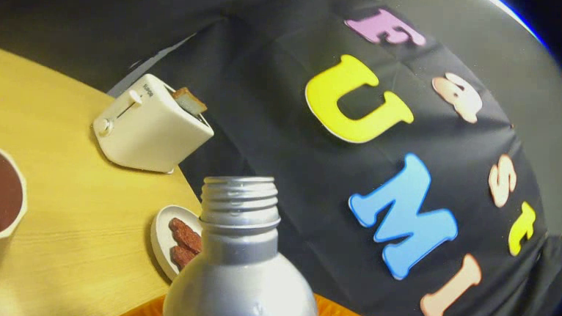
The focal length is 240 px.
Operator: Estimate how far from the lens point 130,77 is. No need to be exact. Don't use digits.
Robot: Eighty-two centimetres.
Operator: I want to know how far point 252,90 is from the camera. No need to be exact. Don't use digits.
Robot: Seventy-six centimetres.
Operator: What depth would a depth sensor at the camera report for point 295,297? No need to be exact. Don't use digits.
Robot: Eight centimetres.
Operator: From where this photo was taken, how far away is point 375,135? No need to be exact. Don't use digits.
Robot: Seventy centimetres.
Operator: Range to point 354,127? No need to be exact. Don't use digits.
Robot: Seventy-one centimetres.
